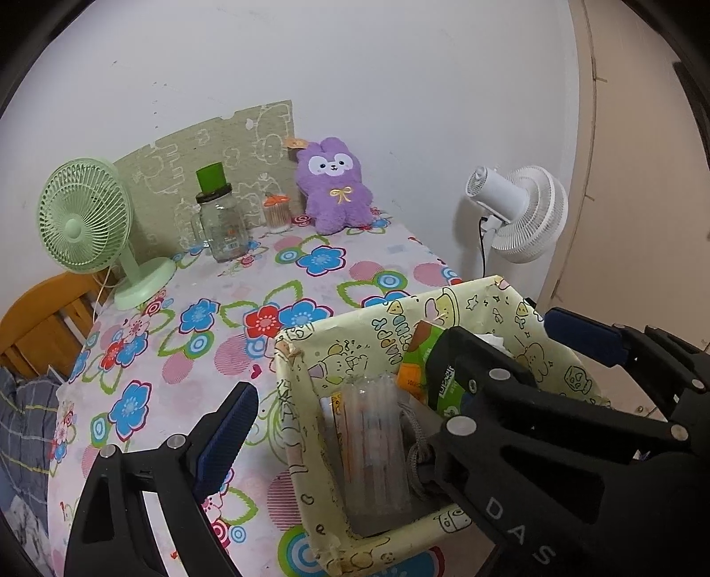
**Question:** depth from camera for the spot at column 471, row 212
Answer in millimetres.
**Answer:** 786

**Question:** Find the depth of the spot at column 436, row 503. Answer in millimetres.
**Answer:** 140

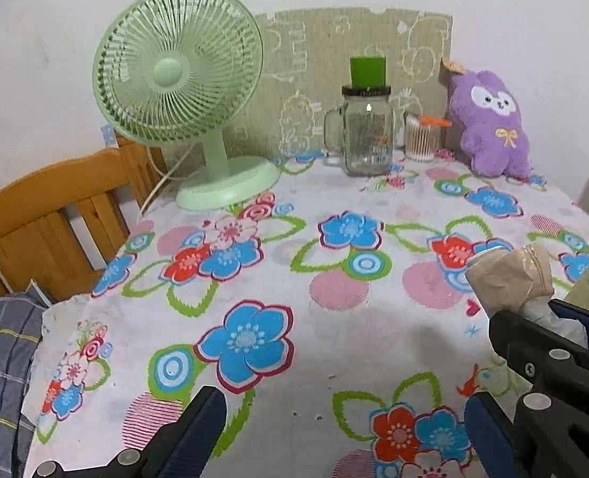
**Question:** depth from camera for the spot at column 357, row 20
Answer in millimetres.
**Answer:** 480

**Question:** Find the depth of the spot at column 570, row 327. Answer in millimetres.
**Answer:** 86

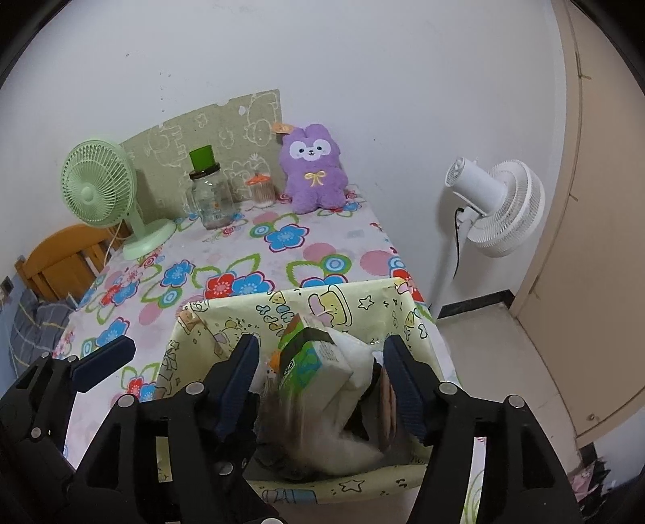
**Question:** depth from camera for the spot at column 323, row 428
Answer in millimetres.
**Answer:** 139

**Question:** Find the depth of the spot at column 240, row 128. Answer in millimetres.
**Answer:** 516

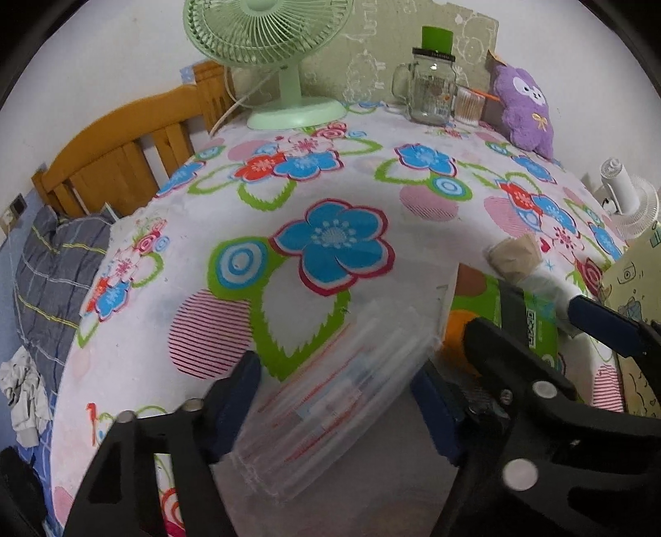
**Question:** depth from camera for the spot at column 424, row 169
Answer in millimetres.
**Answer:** 240

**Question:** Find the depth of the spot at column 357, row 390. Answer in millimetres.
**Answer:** 102

